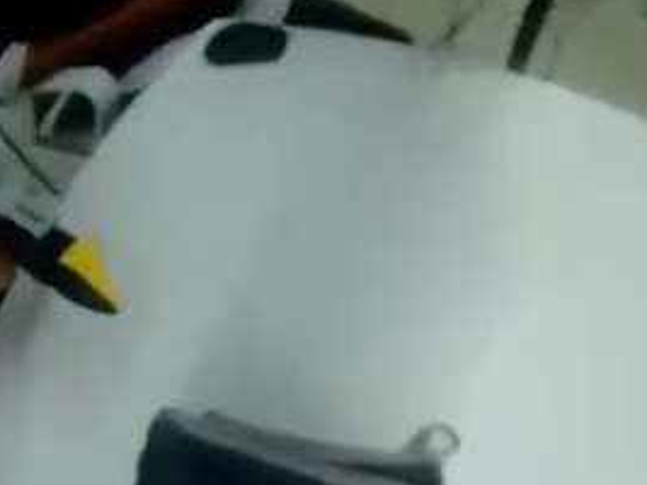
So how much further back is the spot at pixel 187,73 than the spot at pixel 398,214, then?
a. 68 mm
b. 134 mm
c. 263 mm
b
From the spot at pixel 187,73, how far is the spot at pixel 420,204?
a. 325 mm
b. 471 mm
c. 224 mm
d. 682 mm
a
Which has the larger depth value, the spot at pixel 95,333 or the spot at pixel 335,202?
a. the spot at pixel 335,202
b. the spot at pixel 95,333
a
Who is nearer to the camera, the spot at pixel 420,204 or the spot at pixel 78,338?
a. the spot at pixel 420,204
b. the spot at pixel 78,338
b
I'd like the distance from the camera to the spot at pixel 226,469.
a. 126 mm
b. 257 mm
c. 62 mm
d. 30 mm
b
